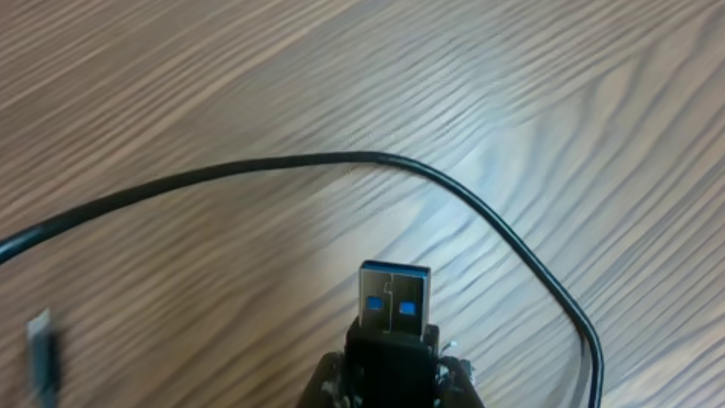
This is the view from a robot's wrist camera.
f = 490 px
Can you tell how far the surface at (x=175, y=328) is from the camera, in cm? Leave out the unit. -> 21.4
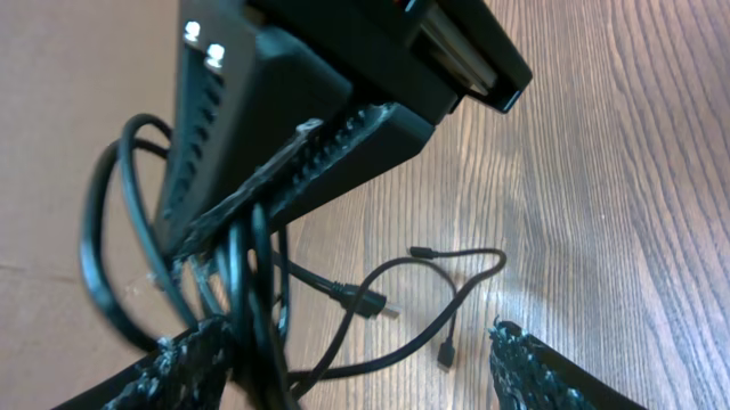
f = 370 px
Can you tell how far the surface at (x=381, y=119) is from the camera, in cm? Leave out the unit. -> 7.8
